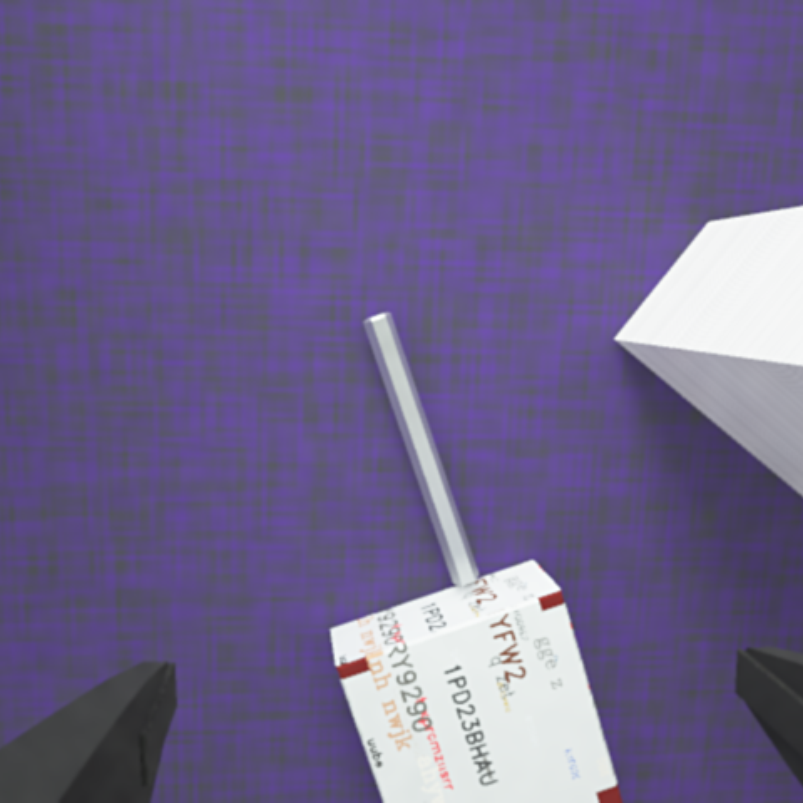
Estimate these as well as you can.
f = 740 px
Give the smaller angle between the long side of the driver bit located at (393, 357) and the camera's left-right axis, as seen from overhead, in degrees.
71°.
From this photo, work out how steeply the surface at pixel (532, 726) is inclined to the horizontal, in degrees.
0°.
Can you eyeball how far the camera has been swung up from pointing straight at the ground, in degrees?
12°.
